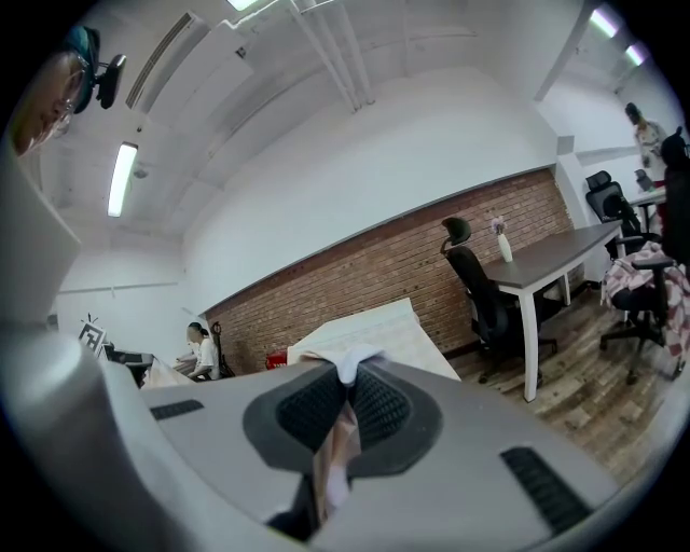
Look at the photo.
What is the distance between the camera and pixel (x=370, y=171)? About 138 cm from the camera.
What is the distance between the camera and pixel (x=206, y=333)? Approximately 176 cm.
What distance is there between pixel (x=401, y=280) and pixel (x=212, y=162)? My estimate is 286 cm.
